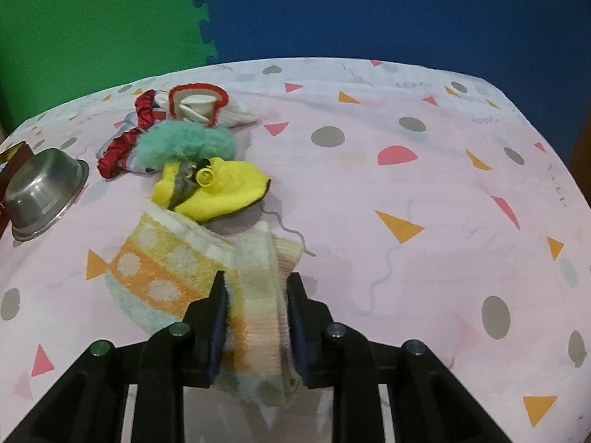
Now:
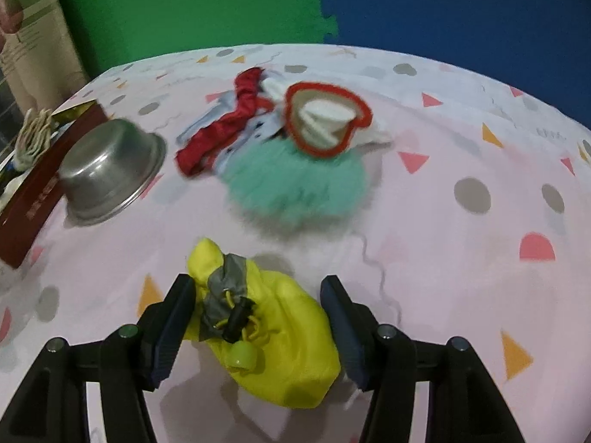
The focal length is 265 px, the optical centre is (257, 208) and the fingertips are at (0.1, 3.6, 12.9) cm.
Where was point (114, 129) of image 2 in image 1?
[45, 155]
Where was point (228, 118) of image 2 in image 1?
[133, 130]
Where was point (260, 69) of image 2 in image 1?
[153, 91]
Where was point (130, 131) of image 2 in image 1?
[59, 155]
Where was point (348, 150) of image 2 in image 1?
[218, 124]
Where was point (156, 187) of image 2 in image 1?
[85, 193]
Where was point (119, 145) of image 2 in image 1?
[51, 167]
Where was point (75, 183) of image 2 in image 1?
[20, 202]
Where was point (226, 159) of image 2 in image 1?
[135, 156]
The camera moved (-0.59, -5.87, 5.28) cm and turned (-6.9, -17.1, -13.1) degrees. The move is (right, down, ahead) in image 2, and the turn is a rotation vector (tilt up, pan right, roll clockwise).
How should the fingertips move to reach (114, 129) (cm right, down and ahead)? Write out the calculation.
Same point in image 1: (45, 155)
Lens distortion: too large to triangulate
Estimated depth ≈ 21.8 cm
Right of the camera ≈ -13.7 cm
Down from the camera ≈ -7.6 cm
From the fingertips = (right, down, depth) - fingertips = (-13.7, -7.6, 21.8) - (0.1, 3.6, 12.9) = (-13.8, -11.2, 8.9) cm
If I closed now, would that point be between the fingertips? no
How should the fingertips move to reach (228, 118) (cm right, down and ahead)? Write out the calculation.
Same point in image 1: (133, 130)
Lens distortion: too large to triangulate
Estimated depth ≈ 21.5 cm
Right of the camera ≈ -2.5 cm
Down from the camera ≈ -7.7 cm
From the fingertips = (right, down, depth) - fingertips = (-2.5, -7.7, 21.5) - (0.1, 3.6, 12.9) = (-2.6, -11.3, 8.6) cm
If I closed now, would that point be between the fingertips? no
